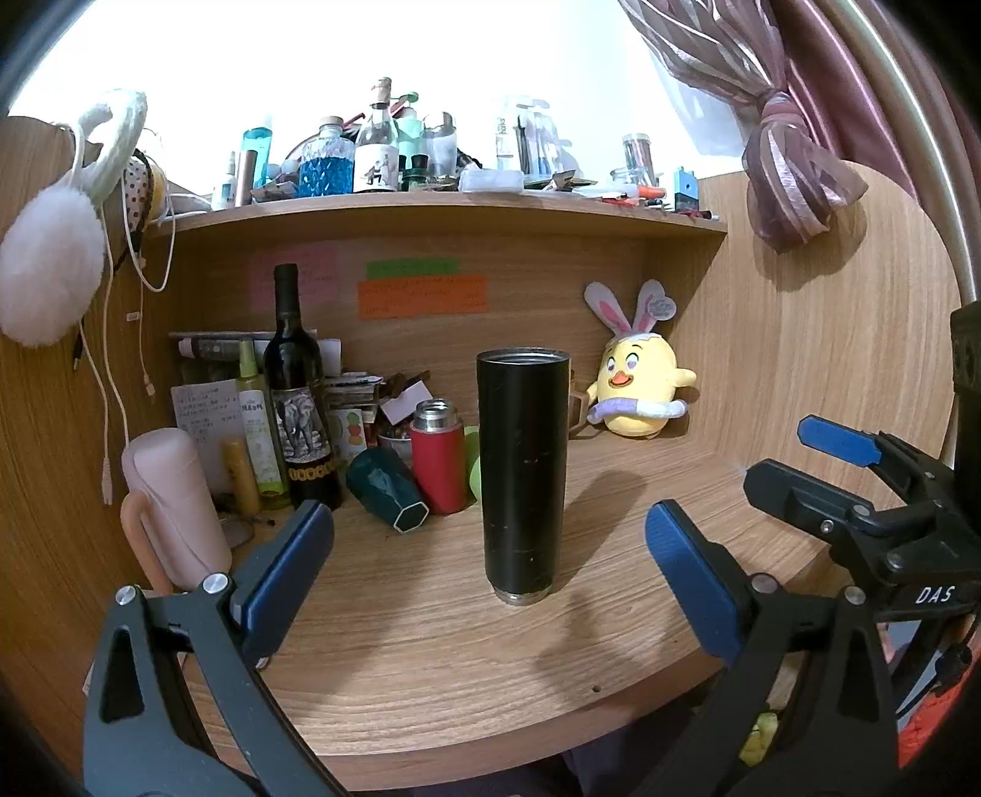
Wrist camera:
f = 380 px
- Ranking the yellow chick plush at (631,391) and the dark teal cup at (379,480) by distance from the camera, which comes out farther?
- The yellow chick plush.
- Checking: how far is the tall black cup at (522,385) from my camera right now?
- ~22.8 centimeters.
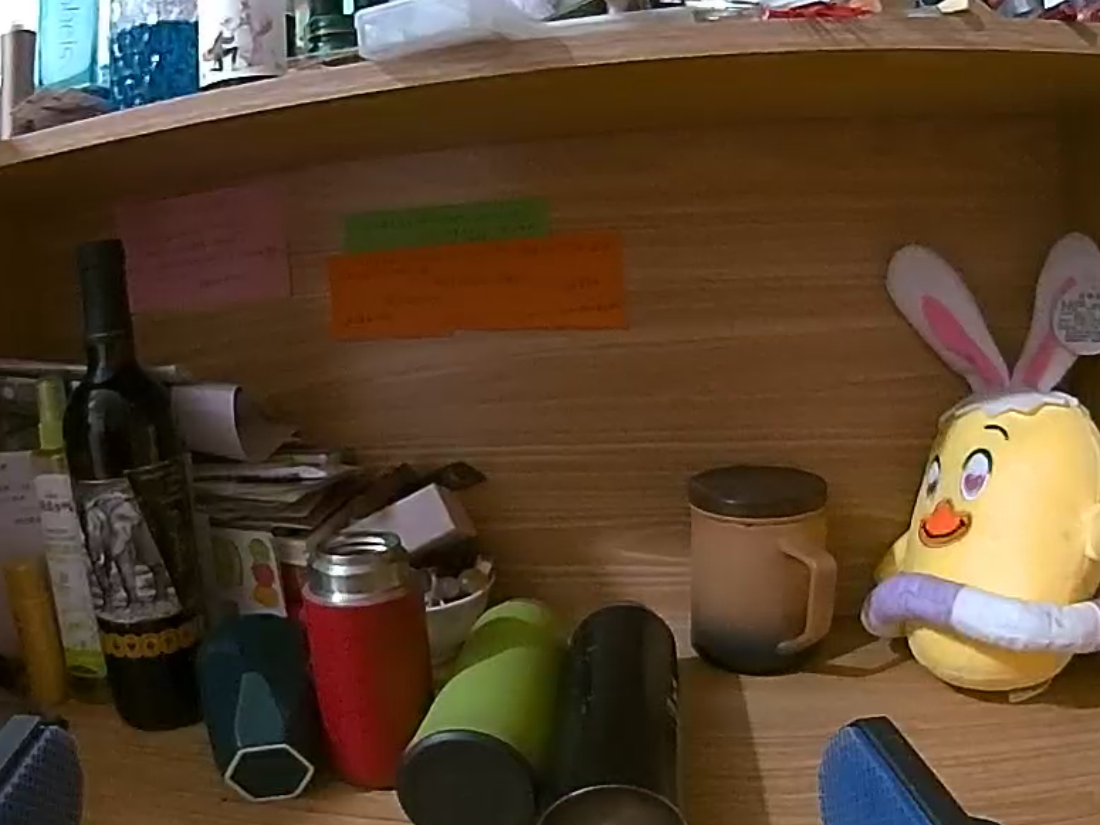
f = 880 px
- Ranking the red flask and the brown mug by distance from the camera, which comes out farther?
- The brown mug.
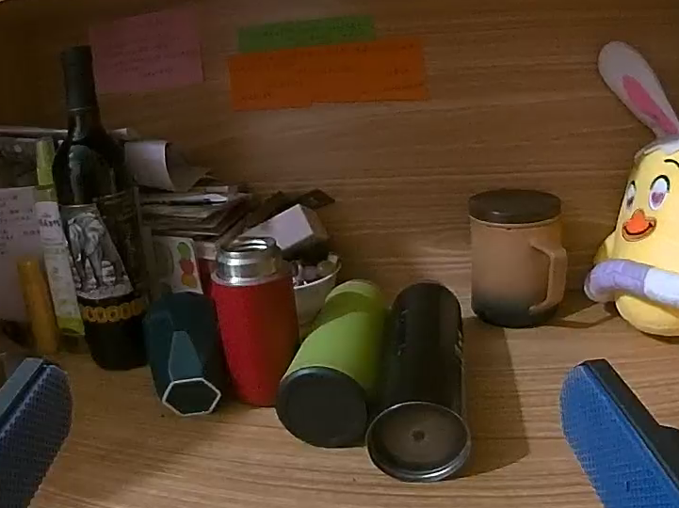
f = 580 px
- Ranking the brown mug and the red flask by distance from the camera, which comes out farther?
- The brown mug.
